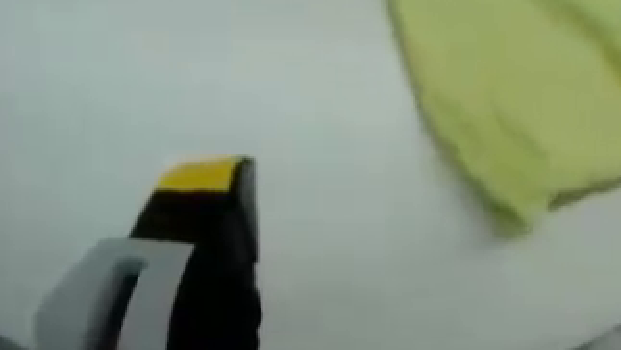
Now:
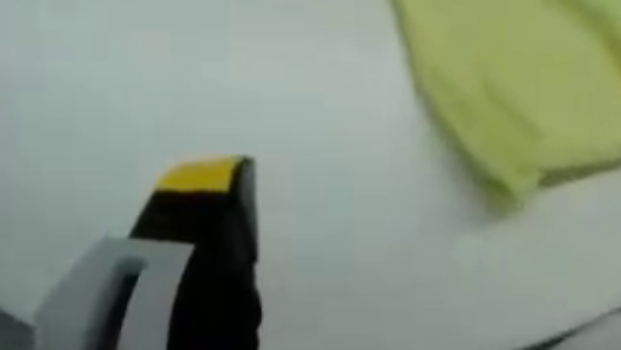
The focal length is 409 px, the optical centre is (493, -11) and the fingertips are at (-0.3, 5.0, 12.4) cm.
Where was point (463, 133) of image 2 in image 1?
[471, 163]
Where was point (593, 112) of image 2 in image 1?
[597, 129]
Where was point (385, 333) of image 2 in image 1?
out of view
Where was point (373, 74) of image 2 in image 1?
[377, 100]
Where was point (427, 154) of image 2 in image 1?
[433, 179]
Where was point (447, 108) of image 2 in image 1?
[451, 132]
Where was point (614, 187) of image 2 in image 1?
[620, 202]
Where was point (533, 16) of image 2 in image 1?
[535, 32]
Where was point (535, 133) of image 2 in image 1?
[541, 154]
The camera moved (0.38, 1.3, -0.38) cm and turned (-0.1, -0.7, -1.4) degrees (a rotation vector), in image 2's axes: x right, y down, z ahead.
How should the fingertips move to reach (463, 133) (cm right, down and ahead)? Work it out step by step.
In image 1: (471, 163)
Lens distortion: too large to triangulate
Depth by eye ≈ 21.7 cm
Right of the camera ≈ -1.7 cm
Down from the camera ≈ 8.0 cm
Offset = (right, down, depth) − fingertips = (-1.7, 8.0, 21.7) − (-0.3, 5.0, 12.4) = (-1.4, 3.0, 9.3) cm
If I closed now, would that point be between the fingertips? no
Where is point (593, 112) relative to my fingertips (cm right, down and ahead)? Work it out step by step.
In image 1: (597, 129)
Lens distortion: too large to triangulate
Depth by eye ≈ 27.4 cm
Right of the camera ≈ 7.0 cm
Down from the camera ≈ 8.7 cm
Offset = (right, down, depth) − fingertips = (7.0, 8.7, 27.4) − (-0.3, 5.0, 12.4) = (7.3, 3.7, 15.0) cm
If I closed now, would that point be between the fingertips? no
